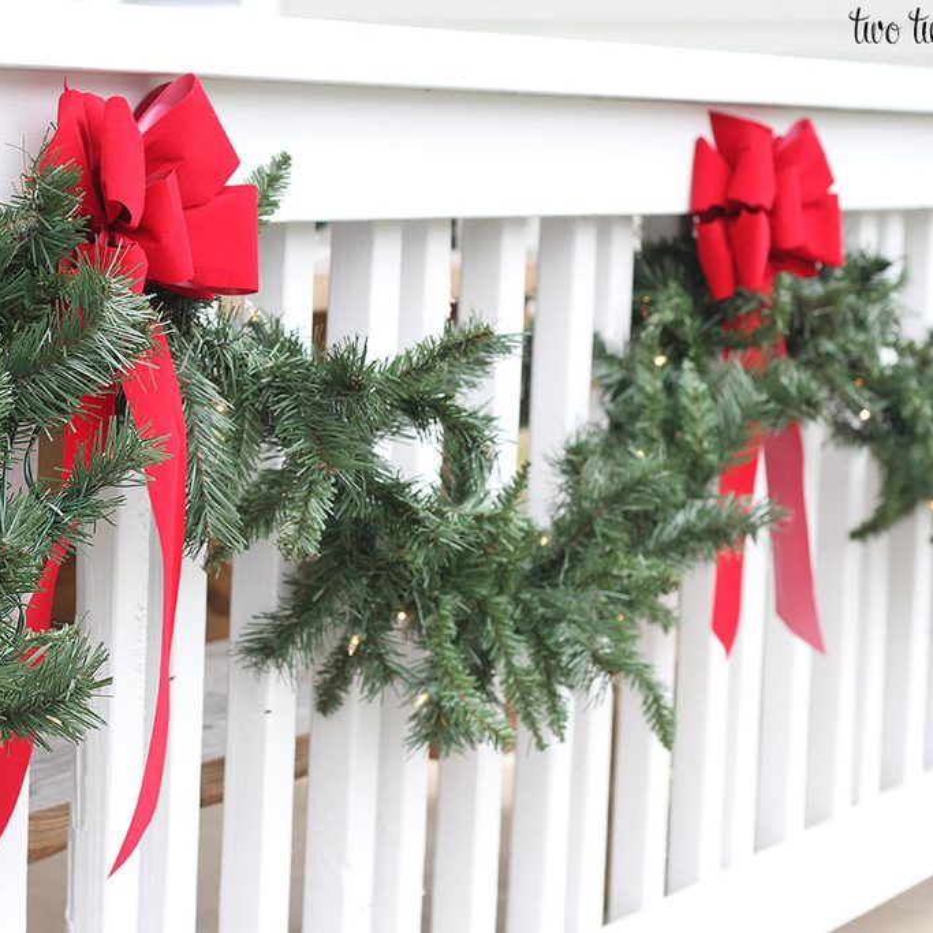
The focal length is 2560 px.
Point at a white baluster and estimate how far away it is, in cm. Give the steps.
Location: (839, 605)
Endpoints: (823, 820), (865, 212)
Apparent size = √((865 - 823)² + (820 - 212)²) = 609 px
Actual size ≈ 66.1 cm
Distance = focal length · actual size / apparent size = 2560 · 66.1 / 609 = 277.9 cm
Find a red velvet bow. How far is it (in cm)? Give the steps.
Location: (178, 253)
Endpoints: (111, 869), (178, 79)
Apparent size = √((178 - 111)² + (869 - 79)²) = 793 px
Actual size ≈ 59.9 cm
Distance = focal length · actual size / apparent size = 2560 · 59.9 / 793 = 193.4 cm
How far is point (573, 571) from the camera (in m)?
2.274
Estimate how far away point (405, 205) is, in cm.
218.0
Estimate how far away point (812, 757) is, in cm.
282.0
